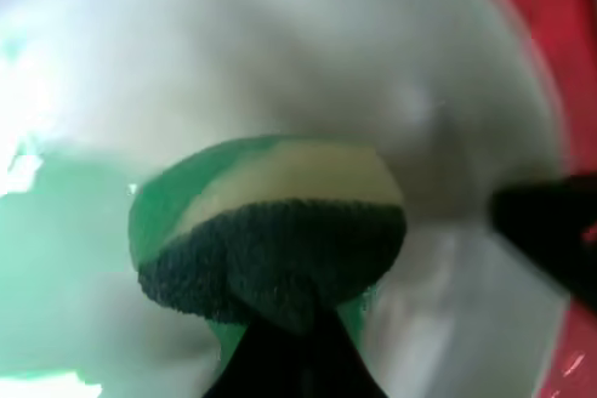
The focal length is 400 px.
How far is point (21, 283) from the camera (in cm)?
8.5
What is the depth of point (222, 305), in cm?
8.6
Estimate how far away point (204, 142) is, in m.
0.10
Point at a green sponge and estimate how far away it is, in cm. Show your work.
Pixel: (268, 234)
Opposite edges: (246, 138), (289, 330)
Size in the image = √((289 - 246)² + (330 - 138)²) = 197 px
Actual size ≈ 4.5 cm
Distance = focal length · actual size / size in the image = 400 · 4.5 / 197 = 9.1 cm
